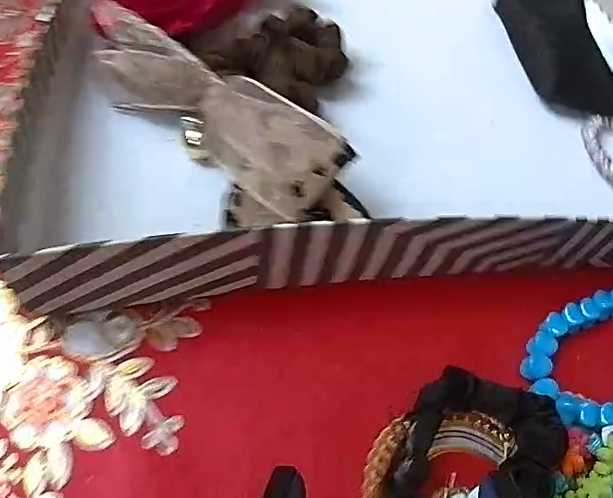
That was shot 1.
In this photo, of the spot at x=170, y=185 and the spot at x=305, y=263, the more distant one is the spot at x=170, y=185.
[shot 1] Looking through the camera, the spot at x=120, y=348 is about 162 mm away.
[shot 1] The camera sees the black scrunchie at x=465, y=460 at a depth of 152 mm.
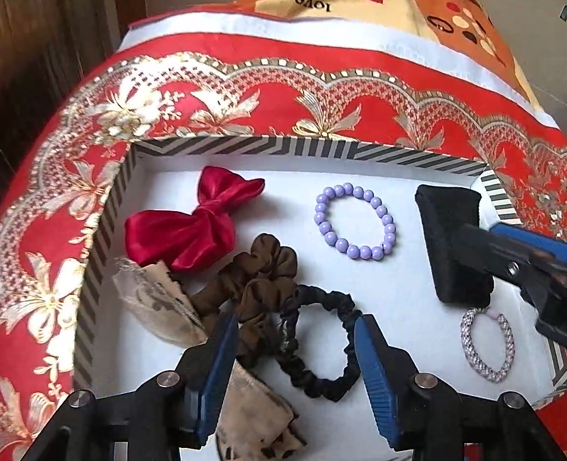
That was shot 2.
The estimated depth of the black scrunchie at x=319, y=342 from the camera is 182 mm.
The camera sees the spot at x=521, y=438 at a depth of 45 mm.
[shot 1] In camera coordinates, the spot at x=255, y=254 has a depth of 152 mm.
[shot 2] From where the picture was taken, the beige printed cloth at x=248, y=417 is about 128 mm away.
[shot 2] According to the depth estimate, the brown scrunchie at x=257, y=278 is 177 mm from the camera.
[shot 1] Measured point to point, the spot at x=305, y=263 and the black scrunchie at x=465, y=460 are 79 mm apart.
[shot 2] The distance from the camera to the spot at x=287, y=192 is 246 mm.
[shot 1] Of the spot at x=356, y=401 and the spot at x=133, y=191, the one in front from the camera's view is the spot at x=356, y=401.
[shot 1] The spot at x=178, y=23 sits 217 mm from the camera.
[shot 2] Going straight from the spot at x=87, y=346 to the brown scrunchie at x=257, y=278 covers 108 mm.
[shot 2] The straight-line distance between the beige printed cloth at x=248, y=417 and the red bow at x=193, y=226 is 116 mm.
